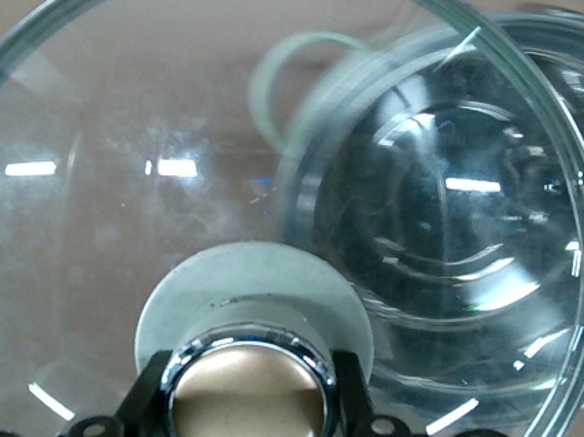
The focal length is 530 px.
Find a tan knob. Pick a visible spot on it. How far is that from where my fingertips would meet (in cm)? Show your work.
Where the fingertips would meet: at (253, 380), depth ≈ 16.4 cm
Tan knob: at (247, 410), depth ≈ 13.0 cm
Forward = object depth − fingertip depth = 13.0 − 16.4 = -3.4 cm
Right of the fingertips ≈ 0.1 cm
Down from the fingertips ≈ -0.6 cm
Straight-line distance = √(forward² + right² + down²) = √((-3.4)² + 0.1² + (-0.6)²) = 3.5 cm
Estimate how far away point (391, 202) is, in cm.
25.1
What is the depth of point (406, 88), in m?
0.219
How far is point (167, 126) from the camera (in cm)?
33.4
